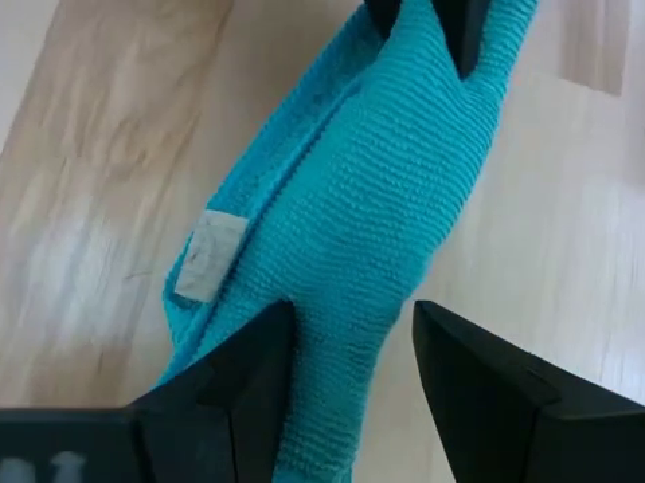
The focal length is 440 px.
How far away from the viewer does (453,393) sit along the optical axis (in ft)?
0.268

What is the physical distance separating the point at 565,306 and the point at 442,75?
7.7 centimetres

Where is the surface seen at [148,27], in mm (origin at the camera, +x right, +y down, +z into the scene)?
(-48, -59, 119)

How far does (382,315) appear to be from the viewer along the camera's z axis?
0.110 metres

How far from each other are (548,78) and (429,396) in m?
0.110

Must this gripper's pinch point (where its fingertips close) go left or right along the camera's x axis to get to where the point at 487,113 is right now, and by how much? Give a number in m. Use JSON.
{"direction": "right", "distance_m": 0.037}

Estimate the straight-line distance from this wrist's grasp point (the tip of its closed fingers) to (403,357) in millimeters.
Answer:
27

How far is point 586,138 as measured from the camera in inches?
5.53

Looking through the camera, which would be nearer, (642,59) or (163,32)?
(163,32)

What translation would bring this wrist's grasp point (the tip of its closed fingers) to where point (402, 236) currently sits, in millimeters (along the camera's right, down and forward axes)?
(14, -21, 1)

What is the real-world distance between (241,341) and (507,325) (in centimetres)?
8.4

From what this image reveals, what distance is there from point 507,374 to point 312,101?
3.51 inches

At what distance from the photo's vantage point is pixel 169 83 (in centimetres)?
11.8

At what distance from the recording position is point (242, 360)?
7.2 centimetres

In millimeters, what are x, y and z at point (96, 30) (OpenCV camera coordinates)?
(-62, -58, 116)

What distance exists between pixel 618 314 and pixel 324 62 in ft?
0.383

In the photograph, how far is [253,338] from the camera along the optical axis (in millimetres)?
82

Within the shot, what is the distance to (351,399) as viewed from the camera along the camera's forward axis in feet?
0.356

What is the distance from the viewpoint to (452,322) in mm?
90

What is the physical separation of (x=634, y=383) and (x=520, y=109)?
0.090m

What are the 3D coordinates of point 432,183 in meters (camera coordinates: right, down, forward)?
(0.028, -0.015, 0.113)

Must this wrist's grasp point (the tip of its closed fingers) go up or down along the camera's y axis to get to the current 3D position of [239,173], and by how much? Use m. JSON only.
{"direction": "up", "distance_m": 0.038}

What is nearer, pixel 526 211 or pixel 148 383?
pixel 148 383

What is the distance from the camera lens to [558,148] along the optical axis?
138 mm
